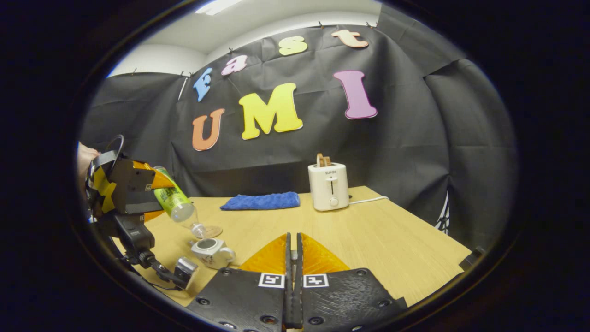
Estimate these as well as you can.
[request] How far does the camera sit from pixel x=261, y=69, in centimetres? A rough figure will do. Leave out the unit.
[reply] 75
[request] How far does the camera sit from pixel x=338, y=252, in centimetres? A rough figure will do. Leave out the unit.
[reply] 24
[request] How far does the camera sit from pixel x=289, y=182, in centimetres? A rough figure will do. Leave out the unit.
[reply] 75
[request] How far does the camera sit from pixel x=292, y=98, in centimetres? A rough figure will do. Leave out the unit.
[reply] 70
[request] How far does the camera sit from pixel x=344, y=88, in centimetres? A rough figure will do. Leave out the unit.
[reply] 58
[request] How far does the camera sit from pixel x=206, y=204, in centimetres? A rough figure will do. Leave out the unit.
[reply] 69
